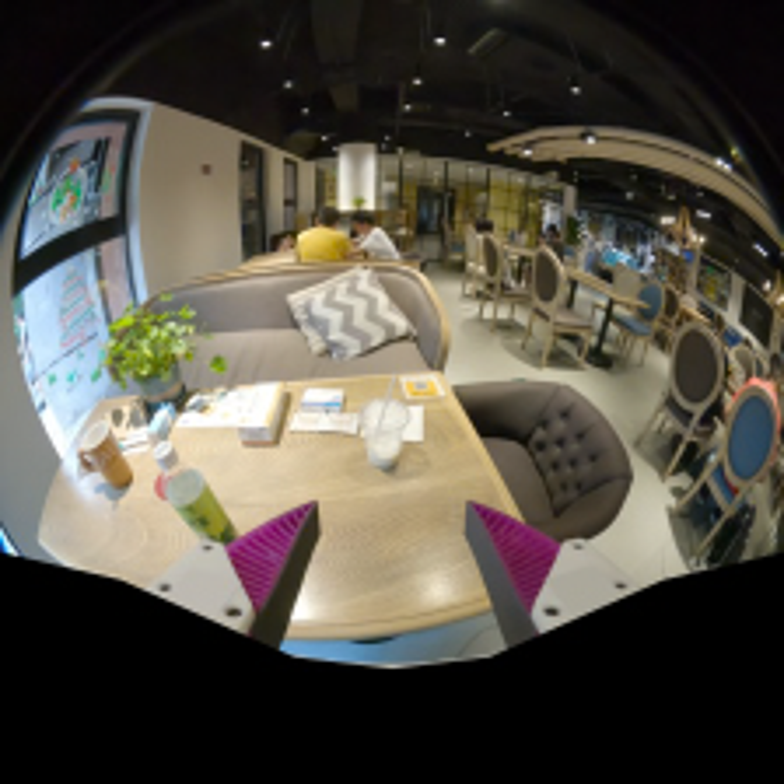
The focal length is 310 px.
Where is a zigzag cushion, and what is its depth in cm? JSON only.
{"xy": [344, 316], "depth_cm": 135.2}
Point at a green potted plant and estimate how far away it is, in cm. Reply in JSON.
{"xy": [152, 341], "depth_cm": 55.3}
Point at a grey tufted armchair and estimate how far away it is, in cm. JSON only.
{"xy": [554, 449], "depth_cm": 85.0}
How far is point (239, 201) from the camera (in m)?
2.737
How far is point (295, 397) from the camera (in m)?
0.731
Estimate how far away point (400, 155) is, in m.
4.712
